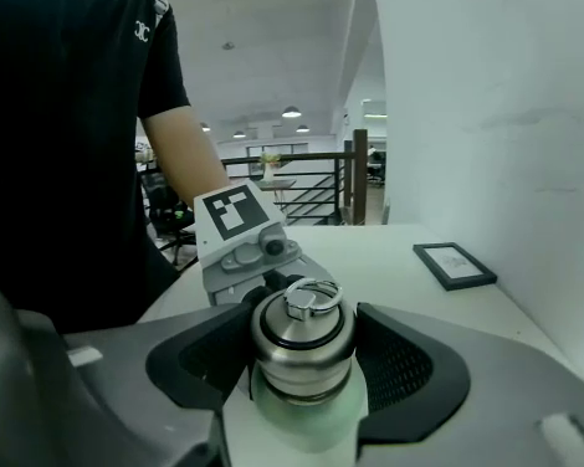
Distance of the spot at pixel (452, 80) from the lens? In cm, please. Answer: 25.2 cm.
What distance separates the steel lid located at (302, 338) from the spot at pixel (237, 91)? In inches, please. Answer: 188.7 in.
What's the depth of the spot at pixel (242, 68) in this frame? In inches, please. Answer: 110.6 in.
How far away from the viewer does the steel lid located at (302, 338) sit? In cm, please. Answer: 8.1 cm.
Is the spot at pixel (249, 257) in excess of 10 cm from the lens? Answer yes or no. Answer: Yes.
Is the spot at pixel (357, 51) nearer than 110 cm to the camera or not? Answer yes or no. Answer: No.
